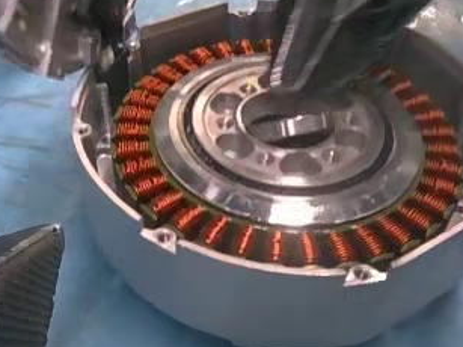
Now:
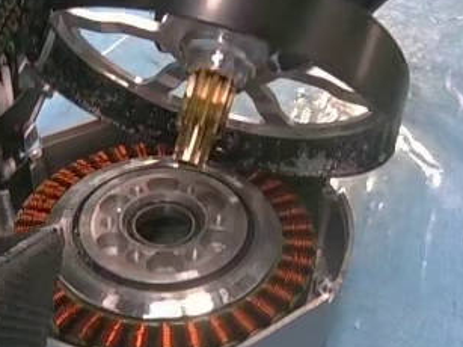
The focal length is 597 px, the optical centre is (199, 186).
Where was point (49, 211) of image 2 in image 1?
[153, 108]
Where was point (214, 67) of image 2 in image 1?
moved
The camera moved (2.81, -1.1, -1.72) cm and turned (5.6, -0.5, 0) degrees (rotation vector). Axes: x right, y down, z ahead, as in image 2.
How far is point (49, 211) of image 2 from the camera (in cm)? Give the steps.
Match in image 1: (153, 108)
Lens distortion: small
With the camera's turn undone = (153, 108) rotated by (-5.6, 0.5, 0) degrees = (159, 167)
Disparity in x = 159 - 49 = 110 px
Pixels from centre = 159 - 199 = -40 px
Depth = (focal length * move right - pixels from centre * move ahead) / disparity = (597 * 2.81 - (-40) * (-1.72)) / 110 = (1677.57 - 68.8) / 110 = 1608.77 / 110 = 14.6 cm
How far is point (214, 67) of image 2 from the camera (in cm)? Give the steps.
Match in image 1: it moved, so can't triangulate
Depth: about 12.6 cm
